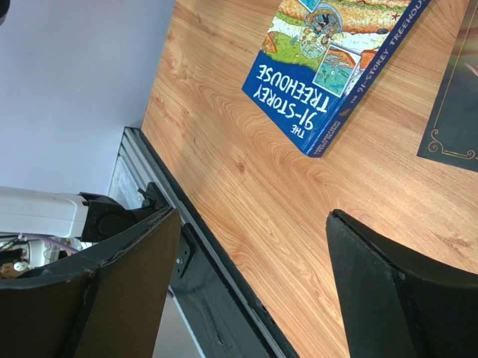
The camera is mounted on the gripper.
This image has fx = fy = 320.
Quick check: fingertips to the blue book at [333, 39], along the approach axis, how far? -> About 20 cm, forward only.
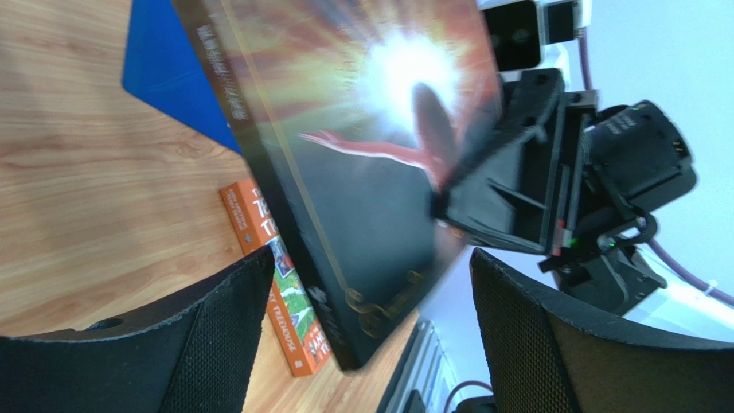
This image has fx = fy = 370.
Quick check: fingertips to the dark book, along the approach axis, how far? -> About 3 cm, forward only.
